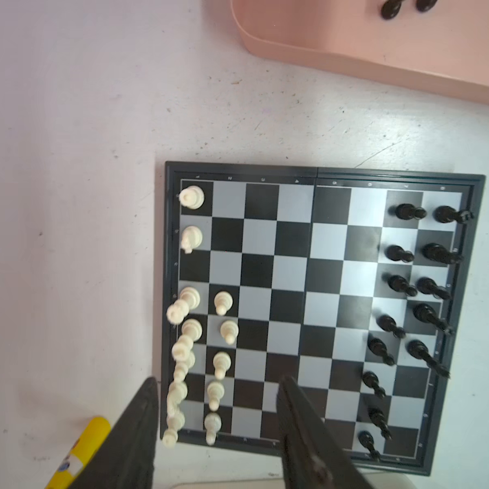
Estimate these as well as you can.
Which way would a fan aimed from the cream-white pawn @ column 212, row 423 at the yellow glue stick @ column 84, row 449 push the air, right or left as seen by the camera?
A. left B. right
A. left
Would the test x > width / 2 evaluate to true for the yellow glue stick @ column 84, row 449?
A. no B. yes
A. no
